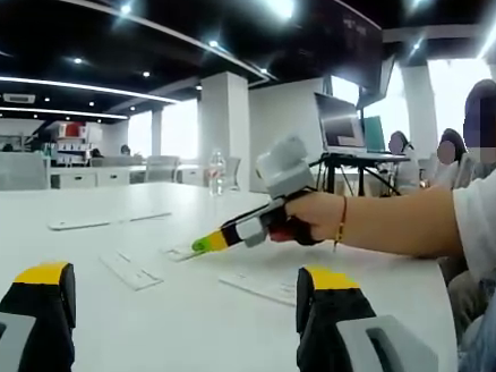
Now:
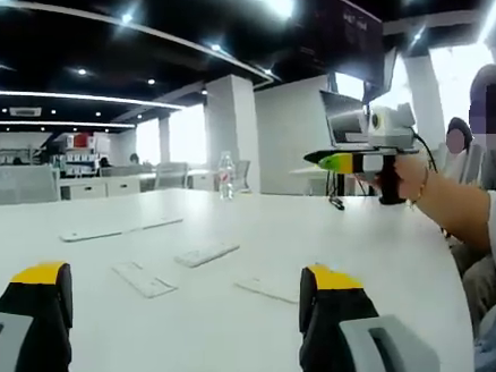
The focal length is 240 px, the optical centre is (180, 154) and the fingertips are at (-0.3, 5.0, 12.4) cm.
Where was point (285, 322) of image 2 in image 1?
[270, 320]
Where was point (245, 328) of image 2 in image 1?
[229, 323]
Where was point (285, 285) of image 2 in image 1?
[270, 283]
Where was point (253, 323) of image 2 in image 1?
[237, 319]
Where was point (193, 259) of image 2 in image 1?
[180, 253]
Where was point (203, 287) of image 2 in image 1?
[190, 281]
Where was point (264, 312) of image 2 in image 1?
[251, 309]
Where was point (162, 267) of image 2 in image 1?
[150, 259]
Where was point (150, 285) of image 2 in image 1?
[137, 277]
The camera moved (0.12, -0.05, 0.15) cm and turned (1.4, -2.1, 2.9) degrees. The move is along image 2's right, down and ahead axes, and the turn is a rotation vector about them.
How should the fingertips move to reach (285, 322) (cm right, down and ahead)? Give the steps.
Match in image 1: (270, 320)
Lens distortion: too large to triangulate
Estimated depth ≈ 15.4 cm
Right of the camera ≈ 9.1 cm
Down from the camera ≈ 14.5 cm
From the fingertips = (right, down, depth) - fingertips = (9.1, 14.5, 15.4) - (-0.3, 5.0, 12.4) = (9.4, 9.5, 3.0) cm
Between the fingers? no
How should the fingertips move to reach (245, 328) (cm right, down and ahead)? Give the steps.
Match in image 1: (229, 323)
Lens distortion: too large to triangulate
Estimated depth ≈ 15.8 cm
Right of the camera ≈ 5.5 cm
Down from the camera ≈ 14.7 cm
From the fingertips = (right, down, depth) - fingertips = (5.5, 14.7, 15.8) - (-0.3, 5.0, 12.4) = (5.8, 9.7, 3.4) cm
Between the fingers? no
